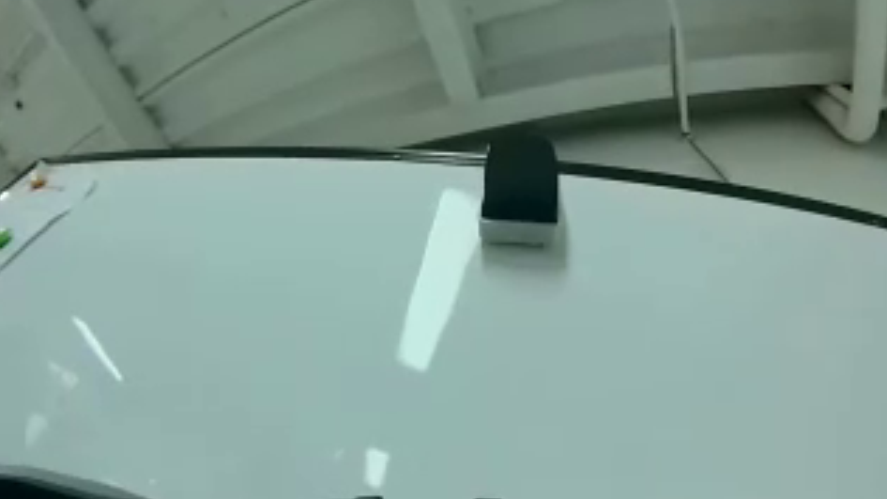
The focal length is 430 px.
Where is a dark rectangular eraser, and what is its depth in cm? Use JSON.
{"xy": [516, 190], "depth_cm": 28.0}
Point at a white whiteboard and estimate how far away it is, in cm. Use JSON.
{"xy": [739, 376], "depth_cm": 21.9}
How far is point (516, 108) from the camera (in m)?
1.298
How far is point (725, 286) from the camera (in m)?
0.265
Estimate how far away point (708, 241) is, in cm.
29.6
